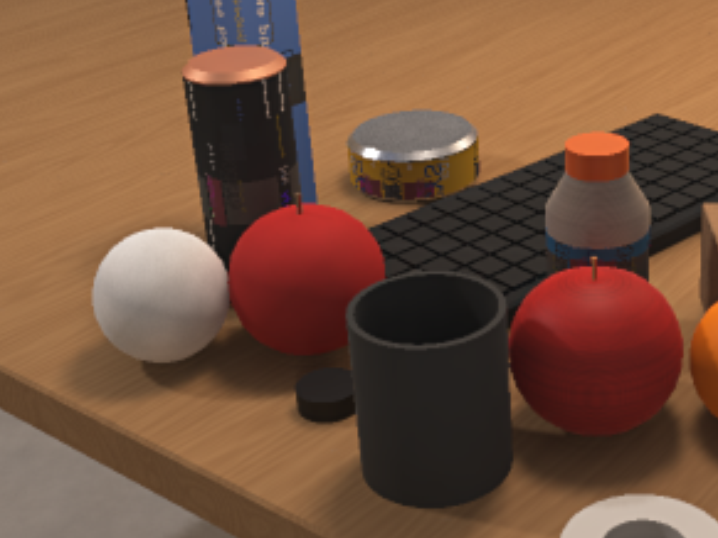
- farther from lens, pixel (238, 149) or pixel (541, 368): Pixel (238, 149)
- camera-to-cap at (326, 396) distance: 59 centimetres
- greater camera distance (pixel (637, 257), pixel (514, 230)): Pixel (514, 230)
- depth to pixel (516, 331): 55 centimetres
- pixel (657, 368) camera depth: 53 centimetres
